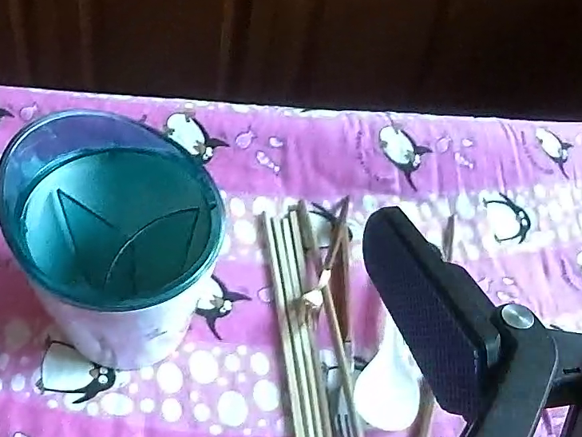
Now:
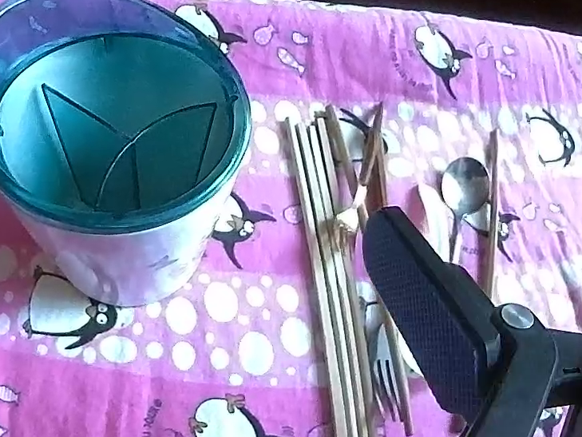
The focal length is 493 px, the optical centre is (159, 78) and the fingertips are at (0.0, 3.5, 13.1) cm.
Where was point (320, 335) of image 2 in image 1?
[287, 395]
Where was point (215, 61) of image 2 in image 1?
[197, 173]
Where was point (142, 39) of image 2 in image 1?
[138, 154]
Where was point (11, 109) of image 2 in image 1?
[33, 209]
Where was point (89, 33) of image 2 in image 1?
[96, 148]
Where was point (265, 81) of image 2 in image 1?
[245, 180]
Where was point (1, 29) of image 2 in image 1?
[26, 143]
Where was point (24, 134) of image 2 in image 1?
[42, 229]
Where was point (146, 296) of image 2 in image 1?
[140, 361]
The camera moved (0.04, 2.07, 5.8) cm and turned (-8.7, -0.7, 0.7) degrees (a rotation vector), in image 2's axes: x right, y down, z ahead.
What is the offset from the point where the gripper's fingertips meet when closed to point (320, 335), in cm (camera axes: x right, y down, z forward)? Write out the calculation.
Match in image 1: (287, 395)
Lens distortion: too large to triangulate
Depth ≈ 23.6 cm
Right of the camera ≈ 8.9 cm
Down from the camera ≈ 14.3 cm
Offset = (right, down, depth) − fingertips = (8.9, 14.3, 23.6) − (0.0, 3.5, 13.1) = (8.9, 10.8, 10.5) cm
Is that point where the fingertips would close? no
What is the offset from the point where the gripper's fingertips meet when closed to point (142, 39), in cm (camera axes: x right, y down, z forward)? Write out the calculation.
Match in image 1: (138, 154)
Lens distortion: small
Without the rotation = (138, 154) rotated by (8.7, 0.7, -0.7) degrees = (145, 79)
Shift in y = 79 − 39 = 40 px
Pixels from centre = 79 − 78 = 1 px
Depth = (focal length × move down − pixels from centre × move ahead) ÷ shift = (493 × 2.07 − 1 × 5.8) ÷ 40 = (1020.51 − 5.8) ÷ 40 = 1014.71 ÷ 40 = 25.4 cm
Right of the camera = (x − centre x) × depth ÷ focal length = (142 − 159) × 25.4 ÷ 493 = -0.9 cm
Down from the camera = (y − centre y) × depth ÷ focal length = (39 − 78) × 25.4 ÷ 493 = -2.0 cm
Offset = (right, down, depth) − fingertips = (-0.9, -2.0, 25.4) − (0.0, 3.5, 13.1) = (-0.9, -5.5, 12.3) cm
Is that point where the fingertips would close? no
